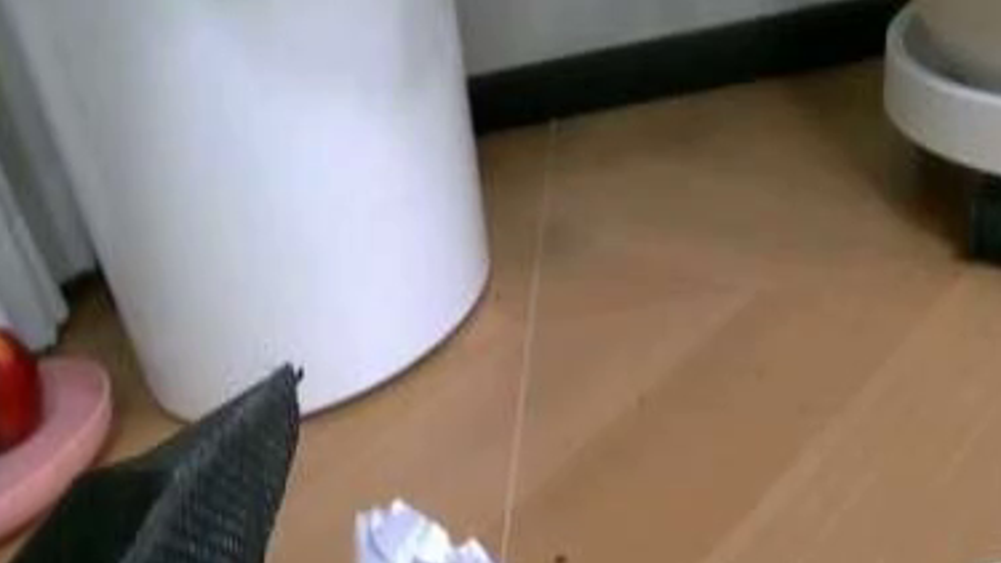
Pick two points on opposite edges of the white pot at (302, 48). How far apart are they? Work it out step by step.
Real size ≈ 32.1 cm
Edges: (39, 84), (454, 28)
Size in the image = √((454 − 39)² + (84 − 28)²) = 419 px
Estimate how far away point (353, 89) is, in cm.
65.8
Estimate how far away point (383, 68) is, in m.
0.672
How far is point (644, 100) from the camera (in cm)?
113.6
